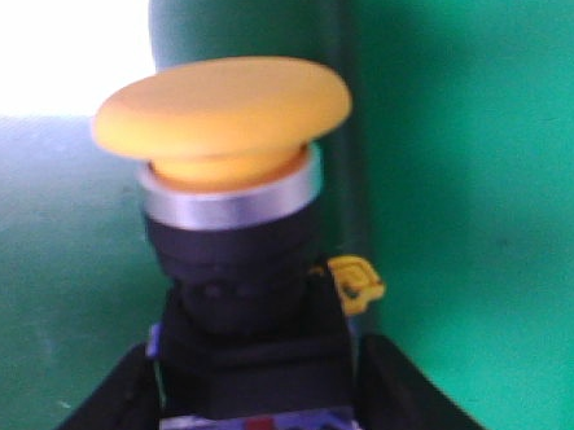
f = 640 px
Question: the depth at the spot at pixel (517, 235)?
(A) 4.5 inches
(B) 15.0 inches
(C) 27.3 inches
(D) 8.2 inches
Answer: (D) 8.2 inches

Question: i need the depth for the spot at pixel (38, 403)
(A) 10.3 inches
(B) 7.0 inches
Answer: (B) 7.0 inches

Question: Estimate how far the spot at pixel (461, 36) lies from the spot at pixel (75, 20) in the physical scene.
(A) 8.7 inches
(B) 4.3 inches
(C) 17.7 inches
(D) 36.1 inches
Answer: (B) 4.3 inches

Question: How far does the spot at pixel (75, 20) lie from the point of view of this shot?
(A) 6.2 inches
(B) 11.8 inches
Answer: (A) 6.2 inches

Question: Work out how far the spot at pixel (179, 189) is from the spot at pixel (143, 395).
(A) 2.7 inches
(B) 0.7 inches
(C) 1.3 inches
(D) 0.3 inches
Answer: (C) 1.3 inches

